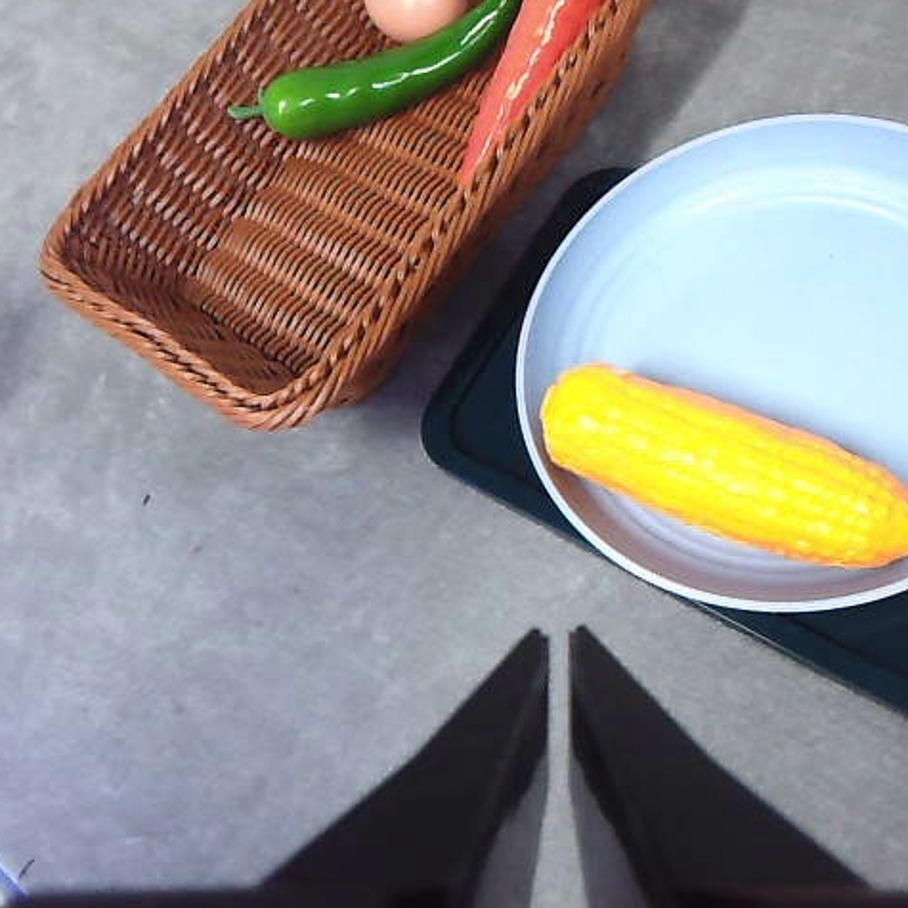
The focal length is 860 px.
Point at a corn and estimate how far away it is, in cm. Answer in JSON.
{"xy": [754, 478], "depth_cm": 27.8}
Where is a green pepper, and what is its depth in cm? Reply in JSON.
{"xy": [306, 104], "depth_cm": 41.2}
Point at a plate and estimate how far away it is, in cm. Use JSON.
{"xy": [838, 276], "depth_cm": 34.0}
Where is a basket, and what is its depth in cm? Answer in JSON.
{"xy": [268, 266], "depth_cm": 42.4}
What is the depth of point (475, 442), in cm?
36.0
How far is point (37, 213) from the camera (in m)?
0.51
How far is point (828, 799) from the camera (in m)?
0.28
